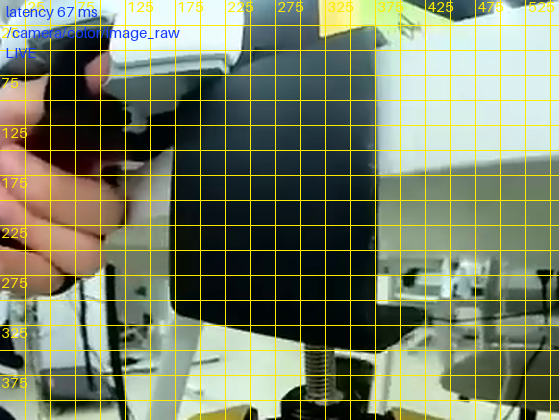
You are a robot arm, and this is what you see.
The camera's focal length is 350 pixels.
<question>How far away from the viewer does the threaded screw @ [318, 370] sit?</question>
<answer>88 mm</answer>
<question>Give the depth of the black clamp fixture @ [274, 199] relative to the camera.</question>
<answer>59 mm</answer>
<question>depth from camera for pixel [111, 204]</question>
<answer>127 mm</answer>
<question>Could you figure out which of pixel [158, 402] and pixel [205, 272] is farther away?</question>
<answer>pixel [158, 402]</answer>
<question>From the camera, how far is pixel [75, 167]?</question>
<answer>131 mm</answer>
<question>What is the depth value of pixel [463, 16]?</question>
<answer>2560 mm</answer>
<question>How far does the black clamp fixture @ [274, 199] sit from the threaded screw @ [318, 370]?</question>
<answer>55 mm</answer>
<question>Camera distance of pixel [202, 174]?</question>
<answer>72 mm</answer>
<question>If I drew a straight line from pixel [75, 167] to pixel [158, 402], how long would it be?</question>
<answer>610 mm</answer>
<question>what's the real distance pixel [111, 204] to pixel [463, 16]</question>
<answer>3486 mm</answer>
